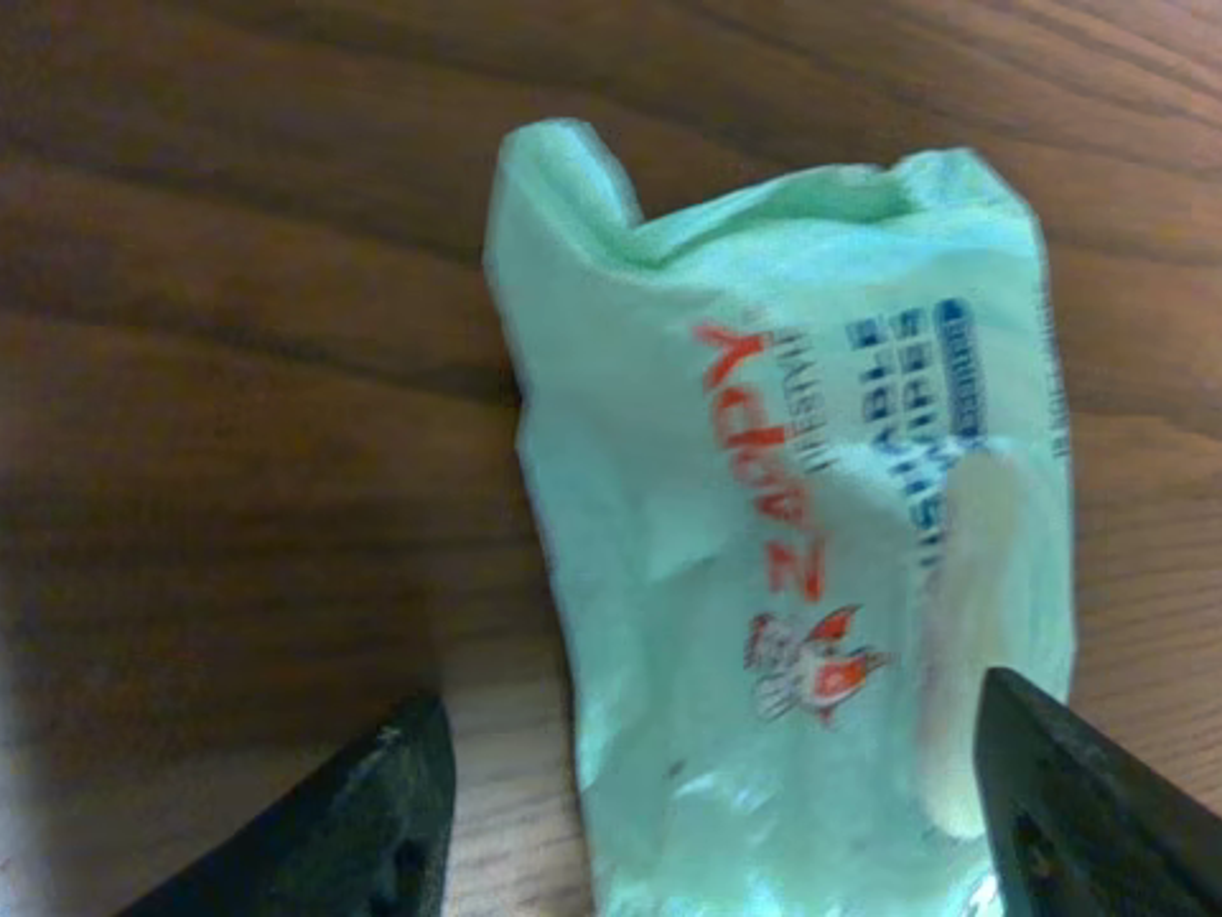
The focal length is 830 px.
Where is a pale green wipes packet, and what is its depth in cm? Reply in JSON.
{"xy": [795, 444], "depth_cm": 8.0}
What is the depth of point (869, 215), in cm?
8.9
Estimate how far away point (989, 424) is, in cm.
8.8
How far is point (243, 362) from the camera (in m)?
0.087
